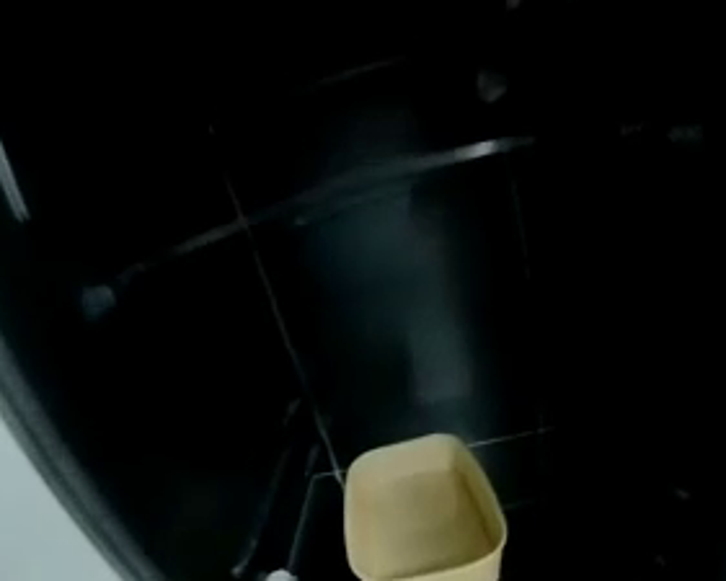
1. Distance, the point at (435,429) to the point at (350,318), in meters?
A straight line from the point at (435,429) to the point at (350,318) would be 0.161 m long.
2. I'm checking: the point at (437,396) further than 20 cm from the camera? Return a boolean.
true
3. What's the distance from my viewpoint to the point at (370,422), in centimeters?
The camera is separated from the point at (370,422) by 42.8 cm.
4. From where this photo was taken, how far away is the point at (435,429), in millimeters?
Relative to the camera, the point at (435,429) sits at a depth of 425 mm.
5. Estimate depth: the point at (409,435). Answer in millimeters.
The distance between the lens and the point at (409,435) is 427 mm.
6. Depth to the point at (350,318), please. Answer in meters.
Seen from the camera, the point at (350,318) lies at a depth of 0.411 m.
